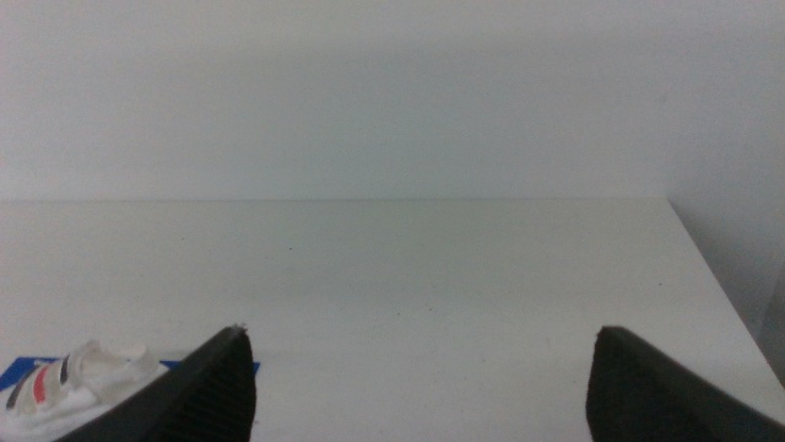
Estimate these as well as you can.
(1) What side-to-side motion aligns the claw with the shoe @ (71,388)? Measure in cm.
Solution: left by 22.8
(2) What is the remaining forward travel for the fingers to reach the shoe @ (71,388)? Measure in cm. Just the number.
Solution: 21.8
